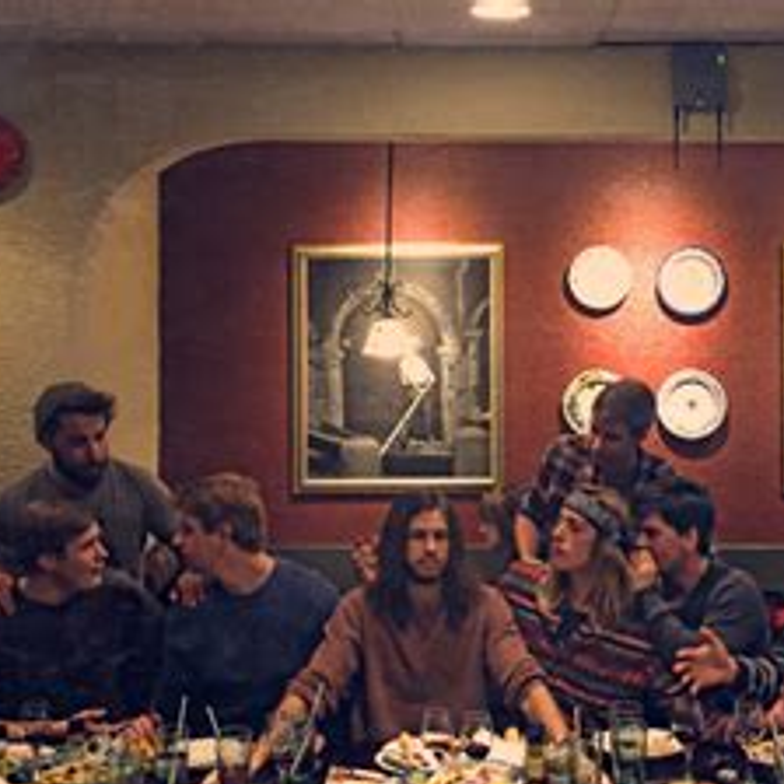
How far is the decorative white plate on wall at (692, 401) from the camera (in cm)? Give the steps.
Edges: (691, 368), (691, 443)
Real size ≈ 16.7 cm
Size in pixels = 443 - 368 = 75 px
Focal length ≈ 1490 px
Distance = focal length * real size / size in pixels = 1490 * 16.7 / 75 = 331.8 cm
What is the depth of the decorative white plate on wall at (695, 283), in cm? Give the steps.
Edges: (690, 246), (690, 321)
Real size ≈ 16.6 cm
Size in pixels = 321 - 246 = 75 px
Distance = focal length * real size / size in pixels = 1490 * 16.6 / 75 = 329.8 cm
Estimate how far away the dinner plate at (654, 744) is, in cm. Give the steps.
Edges: (593, 743), (683, 743)
Real size ≈ 17.3 cm
Size in pixels = 683 - 593 = 90 px
Distance = focal length * real size / size in pixels = 1490 * 17.3 / 90 = 286.4 cm
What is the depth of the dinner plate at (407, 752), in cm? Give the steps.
Edges: (373, 762), (440, 750)
Real size ≈ 12.6 cm
Size in pixels = sqrt((440 - 373)^2 + (762 - 750)^2) = 68 px
Distance = focal length * real size / size in pixels = 1490 * 12.6 / 68 = 276.1 cm
